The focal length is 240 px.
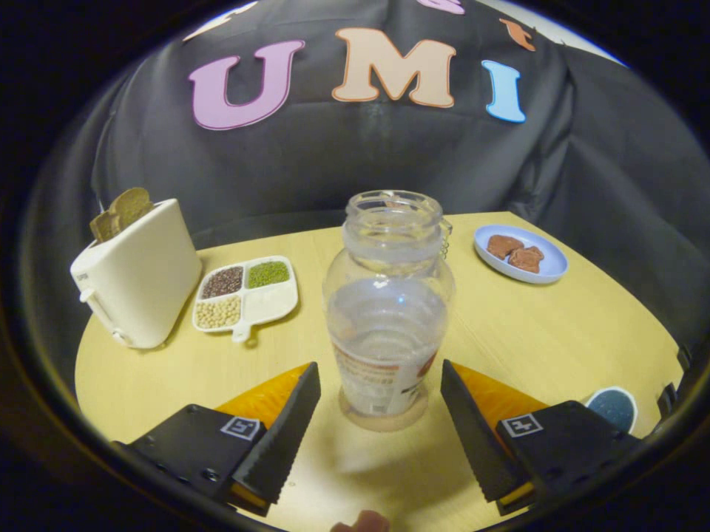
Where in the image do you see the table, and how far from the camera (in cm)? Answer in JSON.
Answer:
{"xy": [536, 332], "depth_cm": 23.5}

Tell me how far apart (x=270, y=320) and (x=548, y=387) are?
0.33m

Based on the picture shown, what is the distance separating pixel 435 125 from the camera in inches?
20.34

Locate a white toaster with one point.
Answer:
(137, 278)

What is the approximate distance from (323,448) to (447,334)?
0.19 meters

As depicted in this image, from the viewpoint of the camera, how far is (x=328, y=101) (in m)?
0.44

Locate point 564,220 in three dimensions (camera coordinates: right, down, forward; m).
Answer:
(0.818, -0.224, 0.678)

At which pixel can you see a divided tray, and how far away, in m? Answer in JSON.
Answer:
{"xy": [247, 295], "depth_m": 0.308}

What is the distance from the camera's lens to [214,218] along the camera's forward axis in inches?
22.17

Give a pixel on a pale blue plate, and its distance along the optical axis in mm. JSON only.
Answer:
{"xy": [544, 270], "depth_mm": 340}

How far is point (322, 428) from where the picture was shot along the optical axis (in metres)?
0.15

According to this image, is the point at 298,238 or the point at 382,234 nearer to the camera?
the point at 382,234

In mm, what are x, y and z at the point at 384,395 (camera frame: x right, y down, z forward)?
(16, 91, 128)

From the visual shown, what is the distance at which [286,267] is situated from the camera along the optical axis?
36.6 centimetres

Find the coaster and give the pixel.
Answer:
(612, 408)

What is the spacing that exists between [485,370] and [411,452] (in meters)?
0.12

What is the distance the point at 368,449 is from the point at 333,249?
35.6cm

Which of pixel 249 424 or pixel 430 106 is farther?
pixel 430 106

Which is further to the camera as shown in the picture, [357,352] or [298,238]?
[298,238]

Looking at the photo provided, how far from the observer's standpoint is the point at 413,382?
0.399ft

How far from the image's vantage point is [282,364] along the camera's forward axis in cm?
22.4

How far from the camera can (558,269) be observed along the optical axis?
32.3 centimetres

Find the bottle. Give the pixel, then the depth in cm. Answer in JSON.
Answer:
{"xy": [386, 310], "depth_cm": 9.7}
